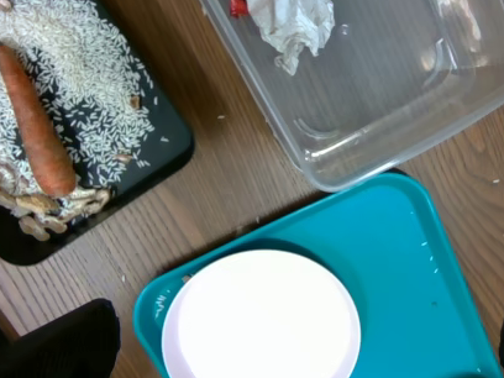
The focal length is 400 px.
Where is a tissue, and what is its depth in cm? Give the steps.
Location: (289, 6)
Edges: (254, 18), (333, 4)
Size in pixels = sqrt((333 - 254)^2 + (18 - 4)^2) = 80 px
Physical size: about 6.2 cm
Distance from the camera = focal length * physical size / size in pixels = 400 * 6.2 / 80 = 31.0 cm
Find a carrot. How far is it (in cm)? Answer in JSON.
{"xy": [45, 150], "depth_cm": 31.8}
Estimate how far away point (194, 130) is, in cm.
35.5
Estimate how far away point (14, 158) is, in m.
0.335
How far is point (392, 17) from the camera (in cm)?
35.7
